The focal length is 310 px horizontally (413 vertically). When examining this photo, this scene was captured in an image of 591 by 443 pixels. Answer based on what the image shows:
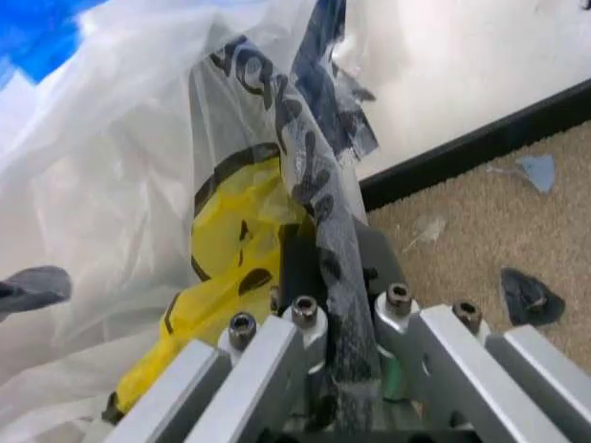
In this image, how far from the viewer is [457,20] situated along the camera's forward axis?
1.153ft

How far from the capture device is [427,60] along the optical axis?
1.233 ft

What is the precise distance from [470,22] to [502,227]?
19.9cm

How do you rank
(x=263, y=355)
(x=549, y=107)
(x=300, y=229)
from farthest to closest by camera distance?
1. (x=549, y=107)
2. (x=300, y=229)
3. (x=263, y=355)

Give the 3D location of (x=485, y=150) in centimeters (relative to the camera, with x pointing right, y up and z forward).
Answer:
(27.5, 7.7, 44.9)

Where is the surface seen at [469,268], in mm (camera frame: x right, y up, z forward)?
(224, -45, 401)

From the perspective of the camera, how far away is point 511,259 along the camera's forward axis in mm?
386

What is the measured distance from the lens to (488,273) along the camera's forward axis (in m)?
0.390

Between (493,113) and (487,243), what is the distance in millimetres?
136

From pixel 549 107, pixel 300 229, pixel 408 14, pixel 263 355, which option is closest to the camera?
pixel 263 355

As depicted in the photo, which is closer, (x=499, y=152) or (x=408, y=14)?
(x=408, y=14)

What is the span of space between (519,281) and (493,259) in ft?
0.116

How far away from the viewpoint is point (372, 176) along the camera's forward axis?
470 millimetres

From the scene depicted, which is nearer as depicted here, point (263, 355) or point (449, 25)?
point (263, 355)

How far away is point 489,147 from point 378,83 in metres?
0.192

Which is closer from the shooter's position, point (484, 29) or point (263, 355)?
point (263, 355)

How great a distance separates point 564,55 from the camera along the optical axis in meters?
0.387

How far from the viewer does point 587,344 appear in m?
0.318

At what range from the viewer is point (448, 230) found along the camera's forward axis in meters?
0.437

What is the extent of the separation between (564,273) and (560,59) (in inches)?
7.91

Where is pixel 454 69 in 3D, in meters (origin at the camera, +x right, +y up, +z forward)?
(0.198, 0.141, 0.385)

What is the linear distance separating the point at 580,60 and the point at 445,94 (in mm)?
167

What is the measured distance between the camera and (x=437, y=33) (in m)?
0.358
